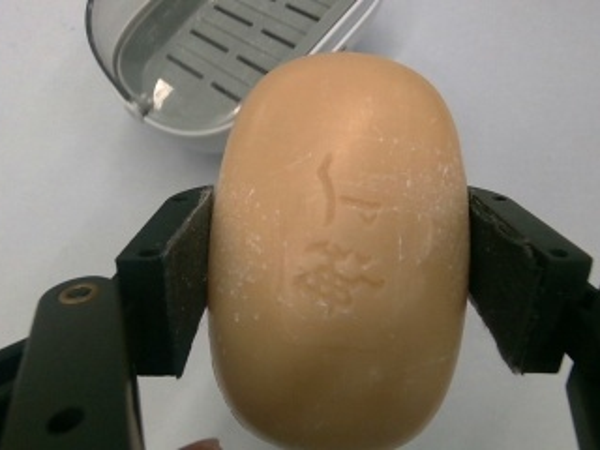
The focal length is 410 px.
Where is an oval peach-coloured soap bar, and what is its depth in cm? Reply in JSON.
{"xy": [340, 231], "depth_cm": 7.6}
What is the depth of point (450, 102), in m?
0.208
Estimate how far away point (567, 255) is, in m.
0.072
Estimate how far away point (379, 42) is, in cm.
21.6
